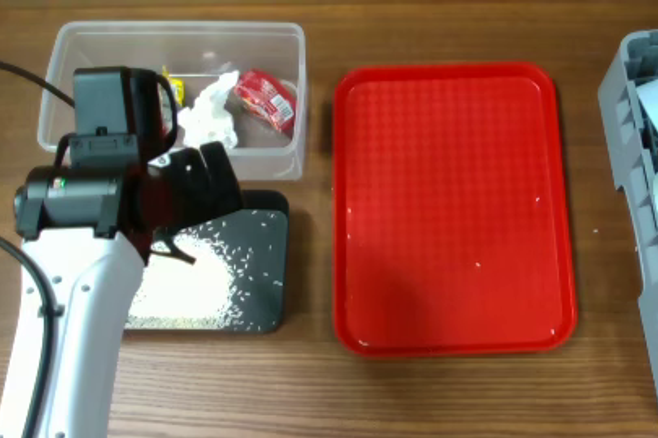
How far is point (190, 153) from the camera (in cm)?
66.4
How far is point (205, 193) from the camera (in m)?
0.67
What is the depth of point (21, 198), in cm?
48.2
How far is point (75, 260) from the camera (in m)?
0.46
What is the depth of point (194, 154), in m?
0.67
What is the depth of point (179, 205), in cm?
63.1
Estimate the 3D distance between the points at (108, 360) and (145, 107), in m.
0.21
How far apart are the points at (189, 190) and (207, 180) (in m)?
0.02
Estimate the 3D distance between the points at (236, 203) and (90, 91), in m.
0.19
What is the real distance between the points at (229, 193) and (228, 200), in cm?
0.6
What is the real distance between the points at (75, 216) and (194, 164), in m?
0.20
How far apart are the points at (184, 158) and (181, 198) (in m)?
0.05
